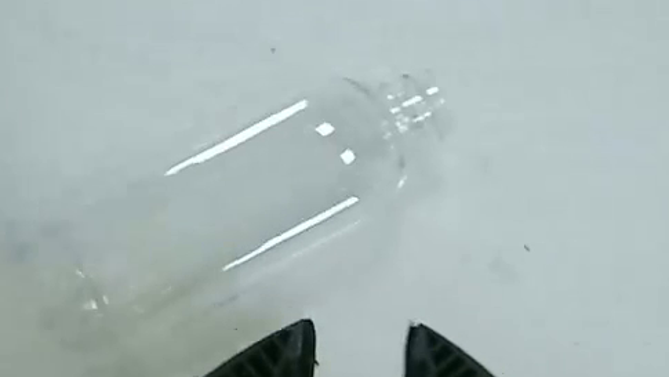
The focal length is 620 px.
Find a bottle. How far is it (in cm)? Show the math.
Location: (226, 211)
Endpoints: (57, 304), (440, 93)
Size in pixels = √((440 - 57)² + (304 - 93)²) = 437 px
Real size ≈ 12.9 cm
Depth = focal length · real size / size in pixels = 620 · 12.9 / 437 = 18.3 cm
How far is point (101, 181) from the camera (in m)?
0.182
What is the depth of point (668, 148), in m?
0.189
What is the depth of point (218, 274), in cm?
18.5
